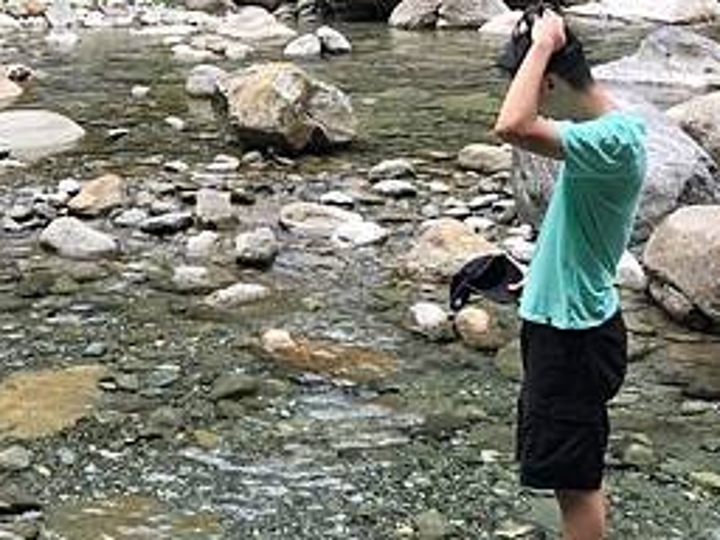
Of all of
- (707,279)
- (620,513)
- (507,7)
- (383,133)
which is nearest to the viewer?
(620,513)

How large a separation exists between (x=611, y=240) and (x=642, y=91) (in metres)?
6.65

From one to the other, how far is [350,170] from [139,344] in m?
3.05

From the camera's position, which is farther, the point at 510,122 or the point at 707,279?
the point at 707,279

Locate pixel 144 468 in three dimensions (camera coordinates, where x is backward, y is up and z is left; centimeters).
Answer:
(-466, -68, 73)

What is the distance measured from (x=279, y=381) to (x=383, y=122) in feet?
15.4

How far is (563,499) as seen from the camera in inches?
145

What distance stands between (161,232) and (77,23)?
7.38 metres

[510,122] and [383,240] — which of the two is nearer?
[510,122]

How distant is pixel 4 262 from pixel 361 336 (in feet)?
6.70

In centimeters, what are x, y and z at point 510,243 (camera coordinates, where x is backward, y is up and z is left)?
(-706, 14, -75)

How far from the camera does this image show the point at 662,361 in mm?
5695

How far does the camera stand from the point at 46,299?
6276mm

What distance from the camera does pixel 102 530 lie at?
4232 millimetres

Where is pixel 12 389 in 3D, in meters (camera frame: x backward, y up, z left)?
(-5.25, -0.47, 1.35)

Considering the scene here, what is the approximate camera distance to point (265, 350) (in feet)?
18.7

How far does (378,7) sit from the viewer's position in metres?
14.6

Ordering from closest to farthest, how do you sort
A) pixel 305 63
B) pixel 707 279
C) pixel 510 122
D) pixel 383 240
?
1. pixel 510 122
2. pixel 707 279
3. pixel 383 240
4. pixel 305 63

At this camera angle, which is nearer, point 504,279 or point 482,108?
point 504,279

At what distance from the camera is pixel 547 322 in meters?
3.56

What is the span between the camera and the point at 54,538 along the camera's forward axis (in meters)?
4.17

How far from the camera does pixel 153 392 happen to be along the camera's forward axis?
5267mm

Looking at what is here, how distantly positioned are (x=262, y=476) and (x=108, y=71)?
25.3ft
